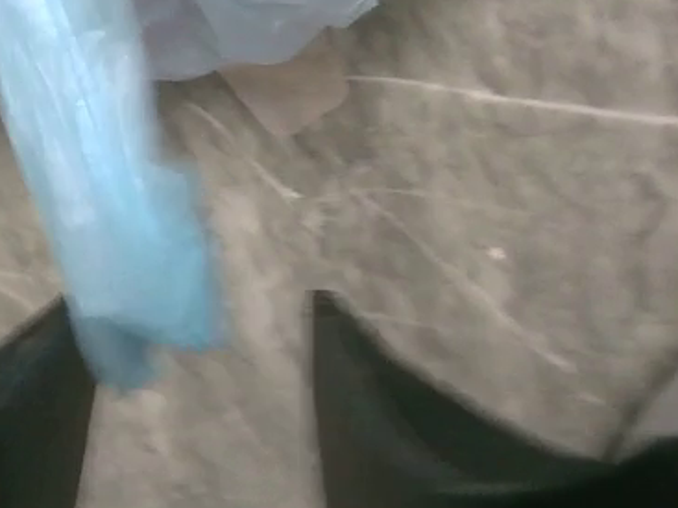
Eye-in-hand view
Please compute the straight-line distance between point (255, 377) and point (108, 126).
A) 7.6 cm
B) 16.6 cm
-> B
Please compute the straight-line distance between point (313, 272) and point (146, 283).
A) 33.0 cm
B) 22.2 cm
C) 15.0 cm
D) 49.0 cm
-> C
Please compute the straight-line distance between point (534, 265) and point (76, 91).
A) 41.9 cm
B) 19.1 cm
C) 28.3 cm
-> B
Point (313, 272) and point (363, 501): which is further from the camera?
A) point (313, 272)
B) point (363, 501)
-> A
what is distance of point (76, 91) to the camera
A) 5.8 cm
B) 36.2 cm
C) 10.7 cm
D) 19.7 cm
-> C
